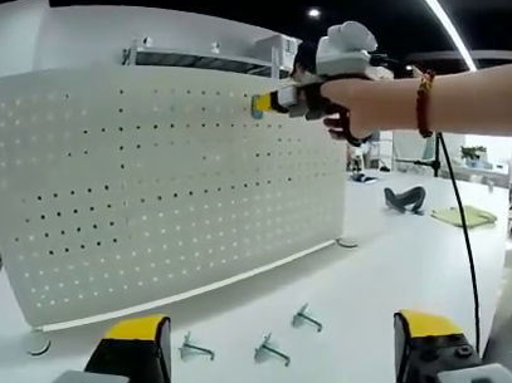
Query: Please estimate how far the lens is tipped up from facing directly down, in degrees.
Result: approximately 78°
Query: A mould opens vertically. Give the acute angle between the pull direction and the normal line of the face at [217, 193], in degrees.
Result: approximately 90°
